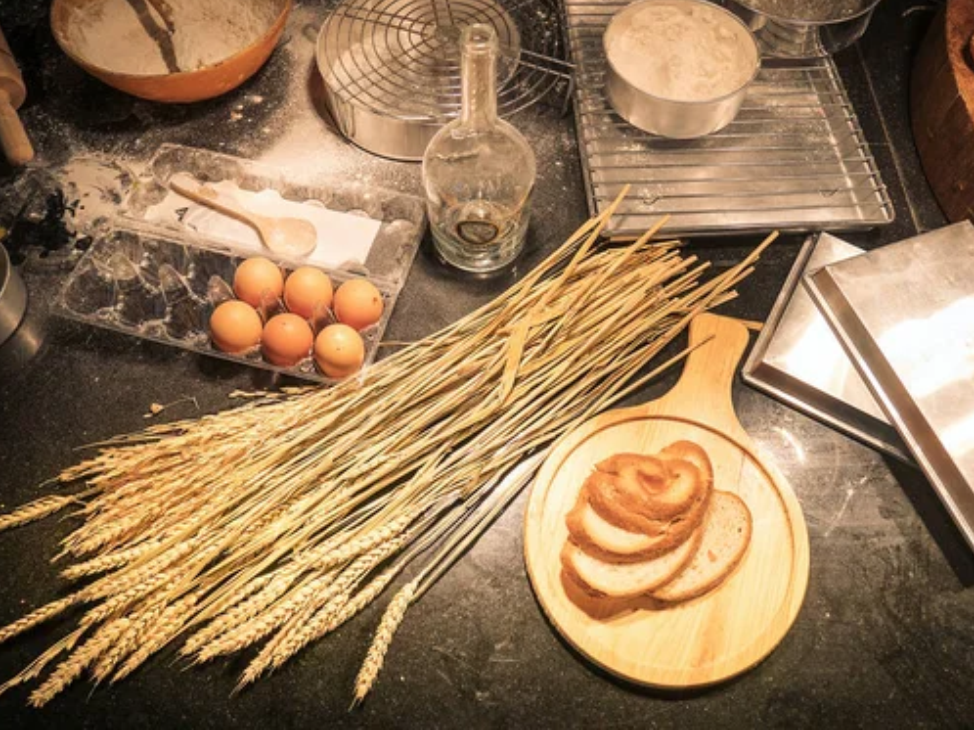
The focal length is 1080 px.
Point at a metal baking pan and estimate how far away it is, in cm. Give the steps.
Pixel: (818, 359)
Endpoints: (789, 273), (892, 456)
Span in pixels = sqrt((892 - 789)^2 + (456 - 273)^2) = 210 px
Physical span: about 18.7 cm
Distance = focal length * physical span / span in pixels = 1080 * 18.7 / 210 = 96.2 cm
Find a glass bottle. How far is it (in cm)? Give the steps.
Pixel: (478, 169)
Endpoints: (478, 24), (480, 271)
Span in pixels = sqrt((480 - 478)^2 + (271 - 24)^2) = 247 px
Physical span: about 22.4 cm
Distance = focal length * physical span / span in pixels = 1080 * 22.4 / 247 = 97.9 cm
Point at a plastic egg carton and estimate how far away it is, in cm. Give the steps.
Pixel: (202, 269)
Endpoints: (65, 280), (421, 233)
Span in pixels = sqrt((421 - 65)^2 + (280 - 233)^2) = 359 px
Physical span: about 32.3 cm
Distance = focal length * physical span / span in pixels = 1080 * 32.3 / 359 = 97.2 cm
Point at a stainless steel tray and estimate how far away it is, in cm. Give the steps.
Pixel: (724, 167)
Endpoints: (575, 73), (892, 218)
Span in pixels = sqrt((892 - 575)^2 + (218 - 73)^2) = 349 px
Physical span: about 34.2 cm
Distance = focal length * physical span / span in pixels = 1080 * 34.2 / 349 = 105.8 cm
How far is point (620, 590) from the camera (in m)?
0.818
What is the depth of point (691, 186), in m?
1.038
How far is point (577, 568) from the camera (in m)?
0.829
